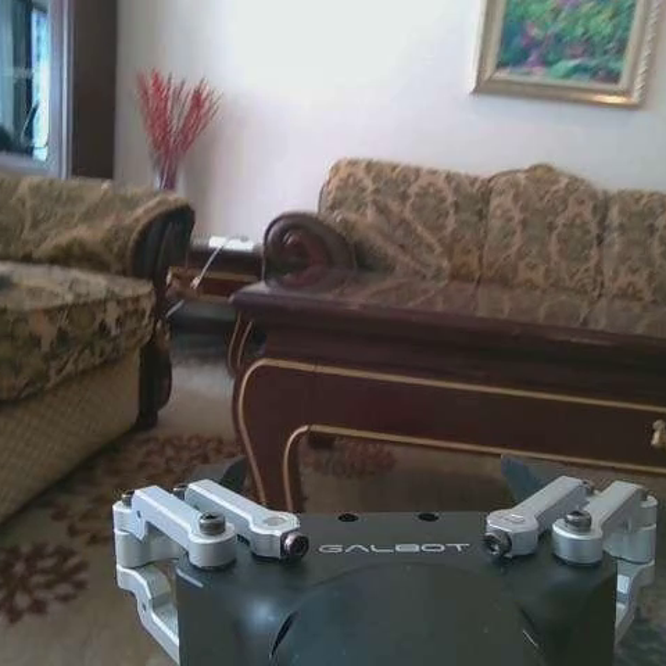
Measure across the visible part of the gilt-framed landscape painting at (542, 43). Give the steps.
Actual size ≈ 77.0 cm
Edge pixels: (482, 38), (650, 54)
Size in pixels = √((650 - 482)² + (54 - 38)²) = 169 px
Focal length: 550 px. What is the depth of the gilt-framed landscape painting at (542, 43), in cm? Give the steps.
Depth = focal length × actual size / size in pixels = 550 × 77.0 / 169 = 250.6 cm
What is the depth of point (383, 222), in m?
1.963
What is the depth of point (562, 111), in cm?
255.6
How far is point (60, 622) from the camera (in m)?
0.783
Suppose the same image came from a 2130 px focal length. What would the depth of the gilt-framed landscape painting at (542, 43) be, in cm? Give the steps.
Depth = focal length × actual size / size in pixels = 2130 × 77.0 / 169 = 970.5 cm
